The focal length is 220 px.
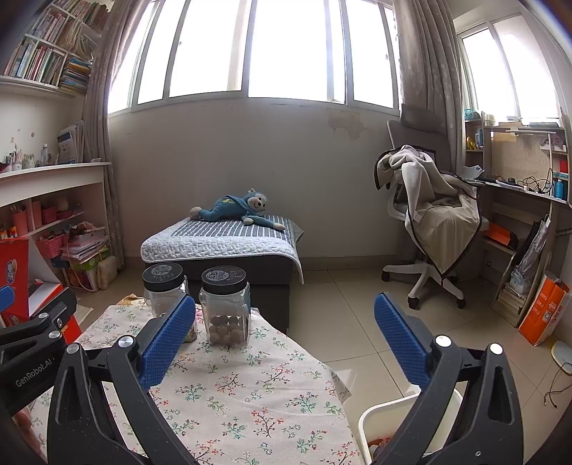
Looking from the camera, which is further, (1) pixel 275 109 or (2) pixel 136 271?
(2) pixel 136 271

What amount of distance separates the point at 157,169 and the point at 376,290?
1461 millimetres

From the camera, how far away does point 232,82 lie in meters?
1.078

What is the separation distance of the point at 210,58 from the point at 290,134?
757mm

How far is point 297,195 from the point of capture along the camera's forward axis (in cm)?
126.9

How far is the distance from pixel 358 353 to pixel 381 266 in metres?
0.859

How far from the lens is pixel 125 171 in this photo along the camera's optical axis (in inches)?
42.97

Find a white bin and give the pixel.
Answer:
(379, 422)

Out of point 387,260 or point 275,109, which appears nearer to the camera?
point 275,109

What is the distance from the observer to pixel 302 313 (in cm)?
95.6

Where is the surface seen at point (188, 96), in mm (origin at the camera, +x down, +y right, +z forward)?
(-817, -582, 1033)

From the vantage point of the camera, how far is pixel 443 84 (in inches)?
37.78

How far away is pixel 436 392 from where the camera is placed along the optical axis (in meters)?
0.039

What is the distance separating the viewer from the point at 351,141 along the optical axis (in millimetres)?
1212

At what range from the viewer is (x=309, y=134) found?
117.9 cm

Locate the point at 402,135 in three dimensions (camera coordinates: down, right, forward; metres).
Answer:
(-0.593, 0.696, 1.102)

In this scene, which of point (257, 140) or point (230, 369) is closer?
point (230, 369)

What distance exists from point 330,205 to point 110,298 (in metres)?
1.399
